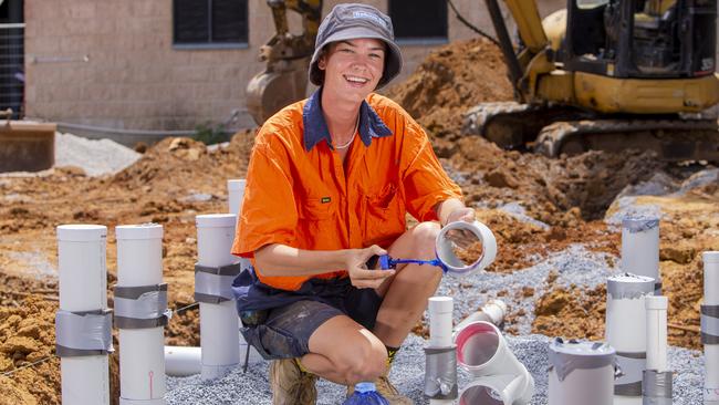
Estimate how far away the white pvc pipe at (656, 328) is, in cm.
330.9
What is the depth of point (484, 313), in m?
5.69
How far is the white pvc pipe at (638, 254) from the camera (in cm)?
444.1
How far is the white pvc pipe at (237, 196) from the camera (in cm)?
490.2
